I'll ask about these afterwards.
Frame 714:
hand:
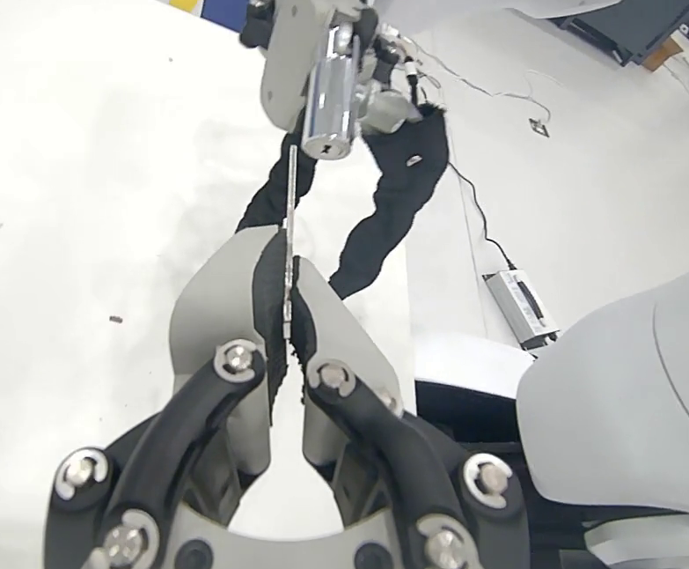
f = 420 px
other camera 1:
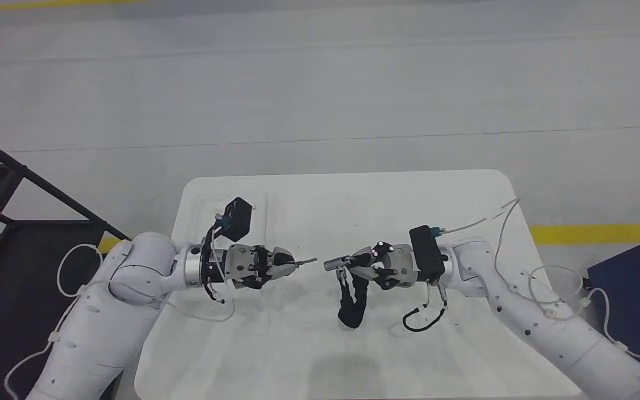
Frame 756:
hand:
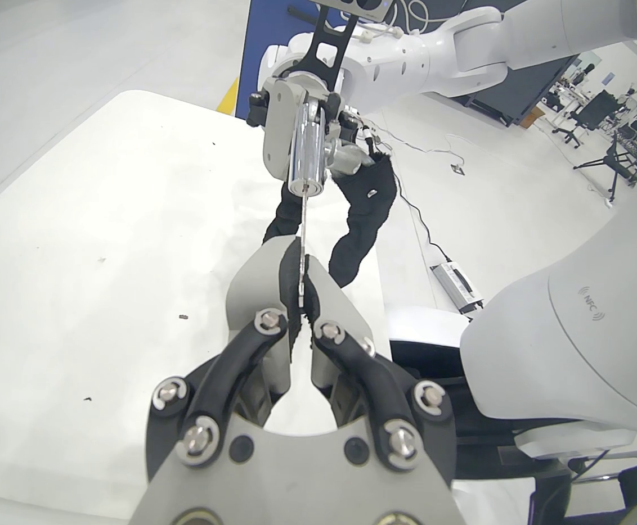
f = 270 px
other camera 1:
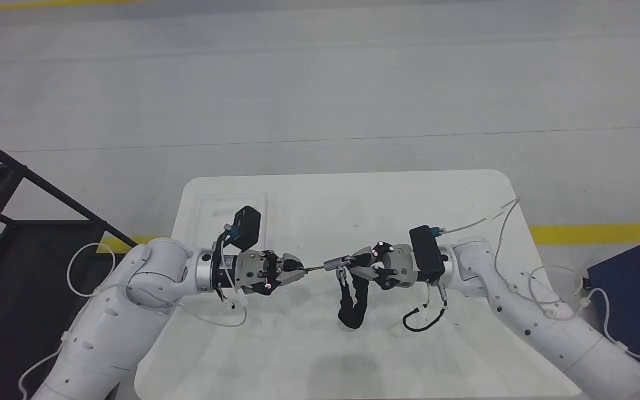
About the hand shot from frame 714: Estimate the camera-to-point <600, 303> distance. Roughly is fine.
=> The depth is 1.9 m.
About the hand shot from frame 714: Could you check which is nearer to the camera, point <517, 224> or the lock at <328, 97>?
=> The lock at <328, 97> is nearer the lens.
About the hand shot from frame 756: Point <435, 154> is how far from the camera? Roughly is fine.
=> Estimated at 2.6 m.
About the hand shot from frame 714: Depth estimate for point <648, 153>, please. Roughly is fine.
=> Close to 3.1 m.
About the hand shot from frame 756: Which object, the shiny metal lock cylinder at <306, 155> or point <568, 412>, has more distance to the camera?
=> Point <568, 412> is farther.
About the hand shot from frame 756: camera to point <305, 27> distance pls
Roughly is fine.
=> Somewhere near 0.9 m.
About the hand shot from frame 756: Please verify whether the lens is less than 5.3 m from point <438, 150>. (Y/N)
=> Y
